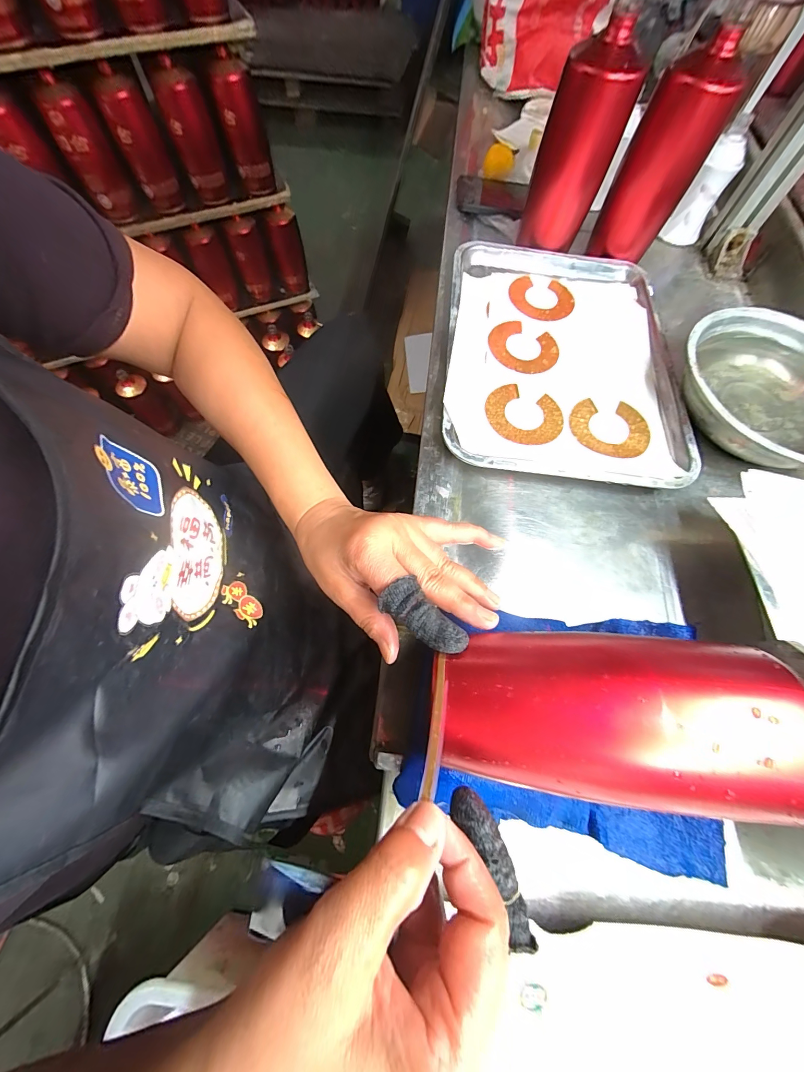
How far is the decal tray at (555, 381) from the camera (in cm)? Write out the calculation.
Edge pixels: (442, 432), (694, 434)
Physical size ≈ 28.7 cm
Apparent size = √((694 - 442)² + (434 - 432)²) = 252 px
Focal length ≈ 360 px
Depth = focal length · physical size / apparent size = 360 · 28.7 / 252 = 41.0 cm
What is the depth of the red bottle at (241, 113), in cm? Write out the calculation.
Edge pixels: (219, 47), (263, 195)
Physical size ≈ 30.9 cm
Apparent size = √((263 - 219)² + (195 - 47)²) = 154 px
Depth = focal length · physical size / apparent size = 360 · 30.9 / 154 = 72.2 cm
